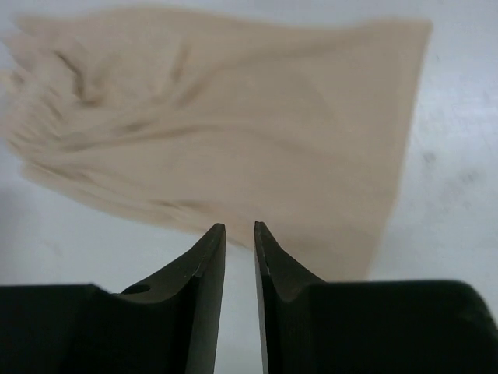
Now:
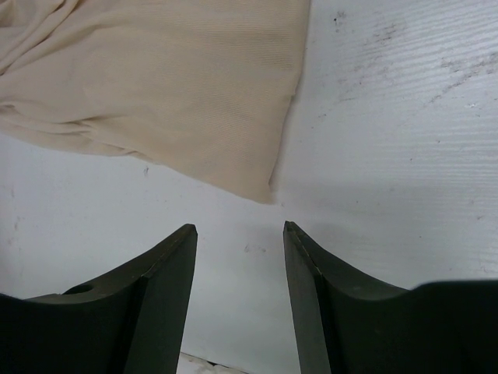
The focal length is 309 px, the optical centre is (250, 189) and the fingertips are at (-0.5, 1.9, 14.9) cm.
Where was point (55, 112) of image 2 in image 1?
[146, 190]
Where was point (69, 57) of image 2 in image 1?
[169, 146]
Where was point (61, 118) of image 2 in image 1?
[152, 197]
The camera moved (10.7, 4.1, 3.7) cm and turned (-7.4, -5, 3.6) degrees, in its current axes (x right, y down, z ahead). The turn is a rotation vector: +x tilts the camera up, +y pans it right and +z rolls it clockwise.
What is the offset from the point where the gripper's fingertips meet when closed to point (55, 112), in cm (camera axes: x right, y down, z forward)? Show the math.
Match in image 1: (146, 190)
Lens distortion: small
Without the rotation = (146, 190) rotated by (7.4, 5, -3.6) degrees = (174, 156)
Shift in x = 174 - 55 = 119 px
Pixels from centre = 174 - 250 = -76 px
Depth = (focal length * move right - pixels from centre * move ahead) / shift = (309 * 10.7 - (-76) * 3.7) / 119 = (3306.3 - (-281.2)) / 119 = 3587.5 / 119 = 30.1 cm
Right of the camera: about -19.2 cm
Down from the camera: about -7.6 cm
From the fingertips = (right, down, depth) - fingertips = (-19.2, -7.6, 30.1) - (-0.5, 1.9, 14.9) = (-18.7, -9.5, 15.2) cm
Is that point where the fingertips would close? no
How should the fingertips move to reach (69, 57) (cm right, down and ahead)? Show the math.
Match in image 1: (169, 146)
Lens distortion: small
Without the rotation = (169, 146) rotated by (7.4, 5, -3.6) degrees = (192, 110)
Shift in x = 192 - 69 = 123 px
Pixels from centre = 192 - 250 = -58 px
Depth = (focal length * move right - pixels from centre * move ahead) / shift = (309 * 10.7 - (-58) * 3.7) / 123 = (3306.3 - (-214.6)) / 123 = 3520.9 / 123 = 28.6 cm
Right of the camera: about -17.0 cm
Down from the camera: about -12.4 cm
From the fingertips = (right, down, depth) - fingertips = (-17.0, -12.4, 28.6) - (-0.5, 1.9, 14.9) = (-16.5, -14.3, 13.7) cm
Is that point where the fingertips would close? no
